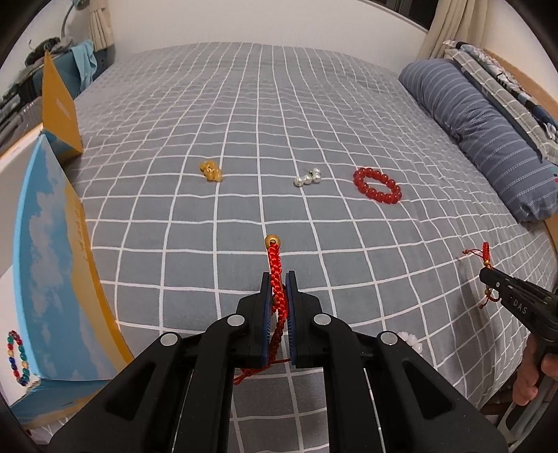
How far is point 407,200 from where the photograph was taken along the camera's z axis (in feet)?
0.91

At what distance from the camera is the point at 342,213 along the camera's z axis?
0.24 metres

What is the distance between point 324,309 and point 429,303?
0.422ft

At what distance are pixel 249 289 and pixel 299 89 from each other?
0.56 meters

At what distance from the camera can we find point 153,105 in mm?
388

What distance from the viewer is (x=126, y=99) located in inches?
16.29

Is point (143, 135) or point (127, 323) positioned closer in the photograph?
point (127, 323)

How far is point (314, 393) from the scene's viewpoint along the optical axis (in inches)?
5.25

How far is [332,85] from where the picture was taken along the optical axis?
0.59 metres

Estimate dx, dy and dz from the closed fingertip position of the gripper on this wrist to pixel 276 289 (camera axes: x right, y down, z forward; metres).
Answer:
(0.000, -0.004, -0.025)

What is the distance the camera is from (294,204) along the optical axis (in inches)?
9.34

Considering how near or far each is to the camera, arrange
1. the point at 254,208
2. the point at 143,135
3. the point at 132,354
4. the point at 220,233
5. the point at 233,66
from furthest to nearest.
the point at 233,66
the point at 143,135
the point at 254,208
the point at 220,233
the point at 132,354

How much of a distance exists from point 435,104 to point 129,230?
1031 millimetres

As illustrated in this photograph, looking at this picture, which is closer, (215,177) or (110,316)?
(110,316)

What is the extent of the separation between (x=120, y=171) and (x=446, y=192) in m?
0.56

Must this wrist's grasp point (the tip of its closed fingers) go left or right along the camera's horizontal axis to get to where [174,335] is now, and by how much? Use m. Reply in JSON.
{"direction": "left", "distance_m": 0.035}

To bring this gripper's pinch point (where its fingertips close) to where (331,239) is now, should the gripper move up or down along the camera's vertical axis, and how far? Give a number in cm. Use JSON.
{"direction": "up", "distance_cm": 2.5}

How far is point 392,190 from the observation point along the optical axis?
0.940 feet

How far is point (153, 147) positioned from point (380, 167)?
368mm

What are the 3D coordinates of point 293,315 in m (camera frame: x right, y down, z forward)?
(0.006, 0.034, 0.080)

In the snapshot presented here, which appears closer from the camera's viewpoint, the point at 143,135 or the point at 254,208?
the point at 254,208

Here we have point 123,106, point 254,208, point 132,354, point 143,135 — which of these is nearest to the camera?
point 132,354

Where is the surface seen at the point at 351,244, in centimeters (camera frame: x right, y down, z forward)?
(7.6, 1.6, 21.3)

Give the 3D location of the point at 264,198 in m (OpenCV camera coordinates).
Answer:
(-0.015, -0.034, 0.238)

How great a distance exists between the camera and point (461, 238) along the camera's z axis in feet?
0.82

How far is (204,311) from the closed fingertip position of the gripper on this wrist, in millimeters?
72
